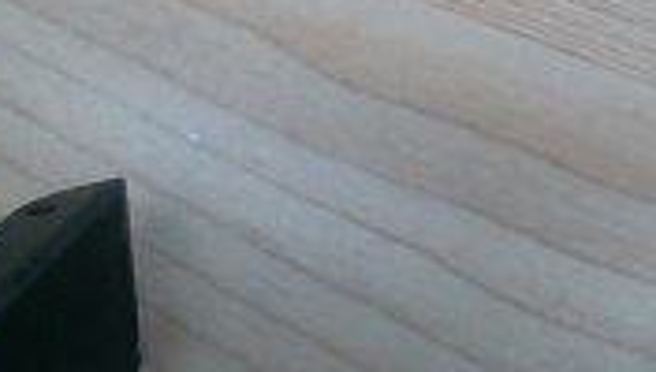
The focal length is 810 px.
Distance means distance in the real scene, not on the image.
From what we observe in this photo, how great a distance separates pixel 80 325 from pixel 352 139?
0.049 meters

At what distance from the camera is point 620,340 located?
0.099m

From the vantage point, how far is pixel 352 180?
0.366 ft

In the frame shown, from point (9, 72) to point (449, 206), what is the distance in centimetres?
6.8

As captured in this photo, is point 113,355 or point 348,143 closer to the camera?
point 113,355

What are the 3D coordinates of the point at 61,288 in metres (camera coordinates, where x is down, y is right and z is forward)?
(0.010, -0.025, 0.077)

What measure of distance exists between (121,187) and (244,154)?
27mm

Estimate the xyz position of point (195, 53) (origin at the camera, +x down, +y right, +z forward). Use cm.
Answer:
(-2.0, -2.0, 12.3)

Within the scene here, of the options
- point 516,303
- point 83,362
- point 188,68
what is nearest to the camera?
point 83,362

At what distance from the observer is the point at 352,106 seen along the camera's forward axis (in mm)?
117

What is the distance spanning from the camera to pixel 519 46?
0.395ft

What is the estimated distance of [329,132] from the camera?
11.5 centimetres

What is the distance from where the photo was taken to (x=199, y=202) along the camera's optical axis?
0.366 feet

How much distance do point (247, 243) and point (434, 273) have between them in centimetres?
2.5

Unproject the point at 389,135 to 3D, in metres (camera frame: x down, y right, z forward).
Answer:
(-0.007, 0.009, 0.114)

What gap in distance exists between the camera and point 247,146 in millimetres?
115

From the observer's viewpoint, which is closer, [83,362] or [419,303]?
[83,362]

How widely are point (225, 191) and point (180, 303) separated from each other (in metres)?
0.017

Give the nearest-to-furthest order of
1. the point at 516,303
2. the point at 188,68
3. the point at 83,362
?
1. the point at 83,362
2. the point at 516,303
3. the point at 188,68

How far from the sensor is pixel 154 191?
4.44 inches

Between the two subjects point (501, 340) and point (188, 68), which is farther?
point (188, 68)

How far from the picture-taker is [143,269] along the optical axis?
109mm
